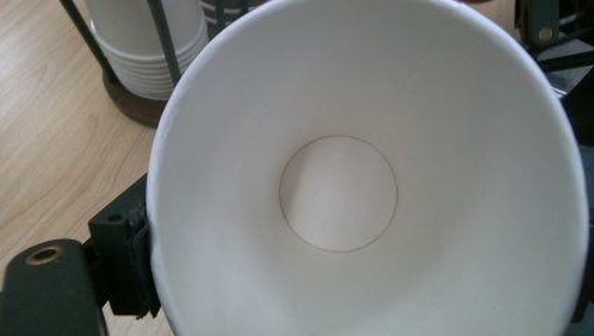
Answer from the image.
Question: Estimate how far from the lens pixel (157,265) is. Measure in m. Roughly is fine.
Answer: approx. 0.06 m

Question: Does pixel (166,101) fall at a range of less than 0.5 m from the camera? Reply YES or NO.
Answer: YES

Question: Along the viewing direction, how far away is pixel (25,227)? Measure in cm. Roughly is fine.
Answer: approx. 20 cm

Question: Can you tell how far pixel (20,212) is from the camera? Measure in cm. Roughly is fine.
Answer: approx. 20 cm

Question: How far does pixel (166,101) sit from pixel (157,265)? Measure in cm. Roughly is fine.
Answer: approx. 20 cm

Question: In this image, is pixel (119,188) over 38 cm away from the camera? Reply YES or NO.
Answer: NO

